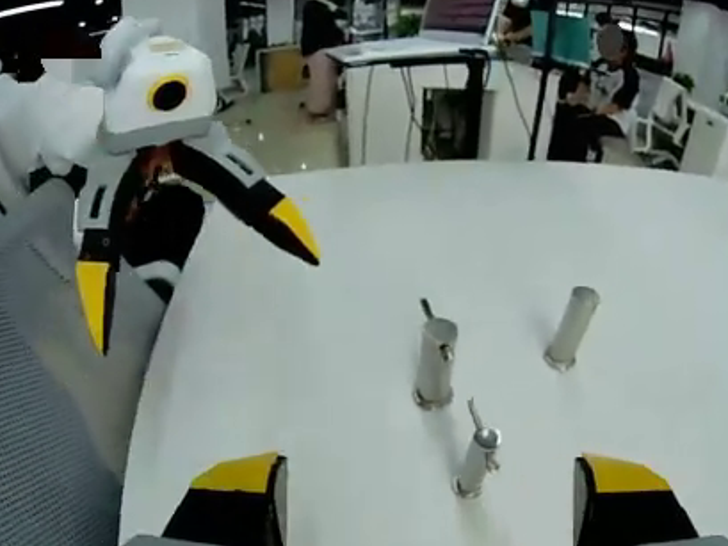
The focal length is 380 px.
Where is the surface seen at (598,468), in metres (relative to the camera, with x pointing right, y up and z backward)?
(0.064, -0.054, -0.079)

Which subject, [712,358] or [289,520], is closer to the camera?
[289,520]

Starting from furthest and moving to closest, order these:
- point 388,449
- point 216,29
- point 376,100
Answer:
point 216,29 > point 376,100 > point 388,449

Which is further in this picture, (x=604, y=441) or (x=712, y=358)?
(x=712, y=358)

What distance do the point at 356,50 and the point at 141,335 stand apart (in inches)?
24.12

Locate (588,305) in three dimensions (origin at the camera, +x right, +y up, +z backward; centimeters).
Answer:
(14.3, -1.9, -21.0)

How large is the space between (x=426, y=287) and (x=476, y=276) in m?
0.049

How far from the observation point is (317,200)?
0.476m

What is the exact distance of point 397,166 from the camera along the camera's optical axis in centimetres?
55.6

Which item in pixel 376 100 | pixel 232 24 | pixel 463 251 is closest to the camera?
pixel 463 251

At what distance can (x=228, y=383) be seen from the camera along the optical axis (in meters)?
0.257

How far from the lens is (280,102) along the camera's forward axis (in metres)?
4.510

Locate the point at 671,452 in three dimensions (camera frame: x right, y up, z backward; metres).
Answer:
(0.207, -0.122, -0.171)

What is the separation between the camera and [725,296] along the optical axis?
28.6 centimetres

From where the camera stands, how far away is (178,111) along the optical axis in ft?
0.663

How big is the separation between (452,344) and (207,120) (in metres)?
0.214

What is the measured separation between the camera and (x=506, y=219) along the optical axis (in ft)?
1.370

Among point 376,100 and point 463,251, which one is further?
point 376,100

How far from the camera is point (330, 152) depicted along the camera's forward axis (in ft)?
9.186

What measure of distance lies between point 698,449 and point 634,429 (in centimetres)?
6.0

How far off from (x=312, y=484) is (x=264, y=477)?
0.420 feet

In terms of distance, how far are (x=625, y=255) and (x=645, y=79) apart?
9.074 feet

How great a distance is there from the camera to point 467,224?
410mm
